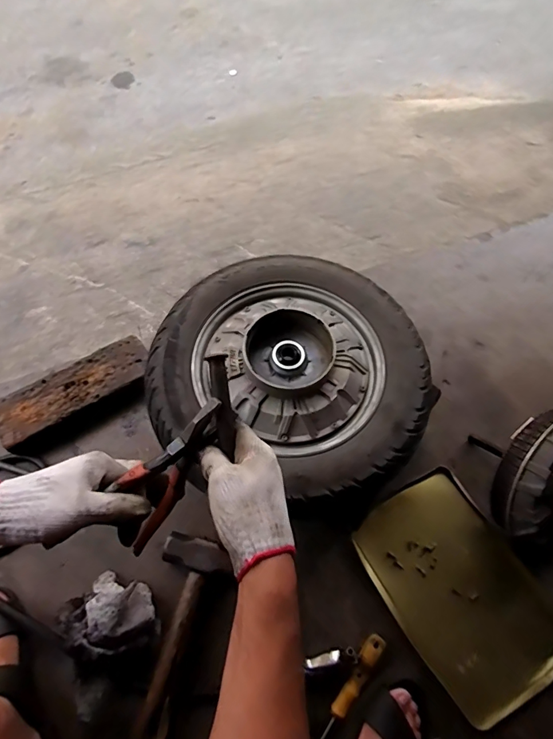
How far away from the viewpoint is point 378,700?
568 mm

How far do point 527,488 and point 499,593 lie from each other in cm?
20.8

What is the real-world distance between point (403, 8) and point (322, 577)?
2749 mm

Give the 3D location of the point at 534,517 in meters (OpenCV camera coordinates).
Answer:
(0.361, 0.207, 0.610)

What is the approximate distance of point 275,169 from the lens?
1.298 m

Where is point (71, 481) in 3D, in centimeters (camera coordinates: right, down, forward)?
(-17.2, 9.4, 35.3)

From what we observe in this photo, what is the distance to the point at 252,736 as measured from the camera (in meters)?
0.291

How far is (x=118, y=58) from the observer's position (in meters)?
1.933

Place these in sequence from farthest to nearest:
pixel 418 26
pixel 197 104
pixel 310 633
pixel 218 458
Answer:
pixel 418 26 → pixel 197 104 → pixel 310 633 → pixel 218 458

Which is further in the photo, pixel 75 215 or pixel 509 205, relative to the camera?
pixel 75 215

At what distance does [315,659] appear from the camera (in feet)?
1.935

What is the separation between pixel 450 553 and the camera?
27.95 inches

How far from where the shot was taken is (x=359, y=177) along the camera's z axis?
4.073 ft

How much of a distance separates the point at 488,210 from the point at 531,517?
83.9 centimetres

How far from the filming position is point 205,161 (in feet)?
4.464

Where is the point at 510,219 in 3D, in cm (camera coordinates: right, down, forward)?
(60.1, -38.7, 108.9)

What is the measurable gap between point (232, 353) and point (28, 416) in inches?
17.07

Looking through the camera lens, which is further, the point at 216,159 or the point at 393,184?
the point at 216,159

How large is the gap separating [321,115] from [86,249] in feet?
3.528

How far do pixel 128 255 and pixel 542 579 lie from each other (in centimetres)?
109.2

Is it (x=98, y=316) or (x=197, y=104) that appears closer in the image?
(x=98, y=316)

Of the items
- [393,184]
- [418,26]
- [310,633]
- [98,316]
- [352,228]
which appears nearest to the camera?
[310,633]

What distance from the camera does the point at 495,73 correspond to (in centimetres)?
195.3
